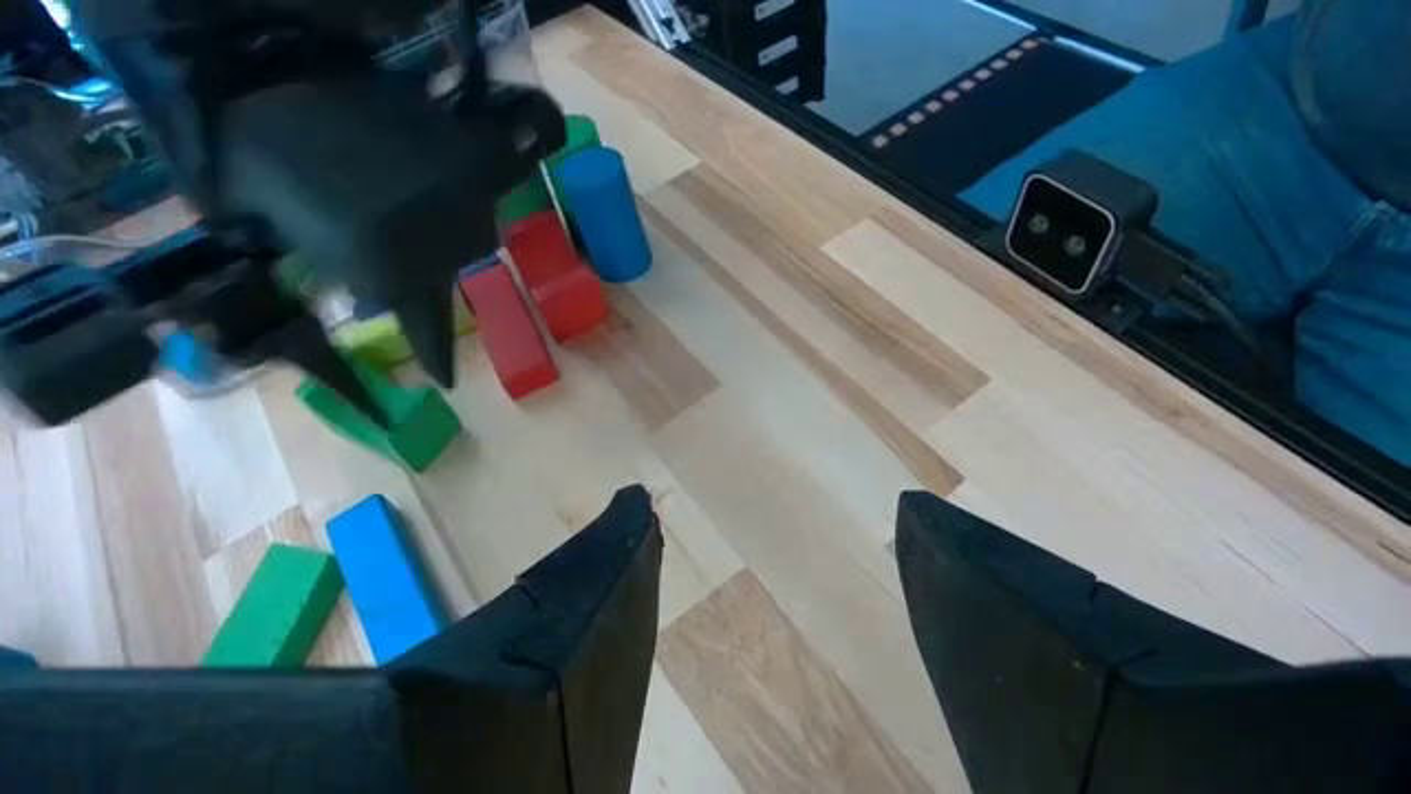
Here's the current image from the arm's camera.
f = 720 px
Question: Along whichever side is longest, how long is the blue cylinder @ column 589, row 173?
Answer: Approx. 6.4 centimetres

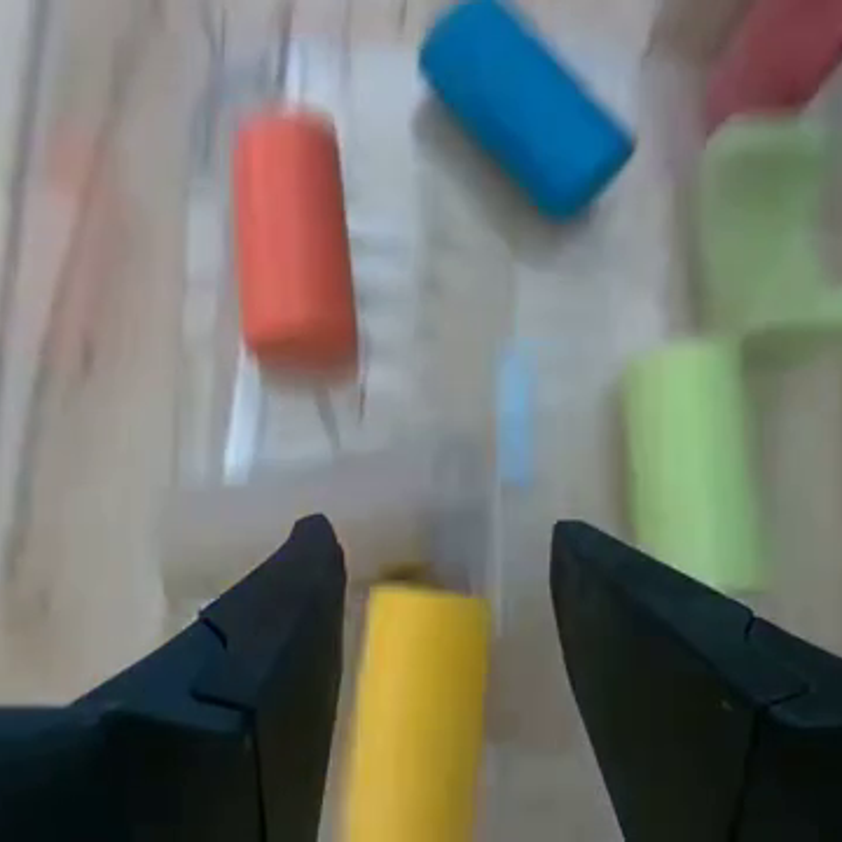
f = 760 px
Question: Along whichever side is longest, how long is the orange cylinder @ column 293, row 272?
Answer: Approx. 6.8 centimetres

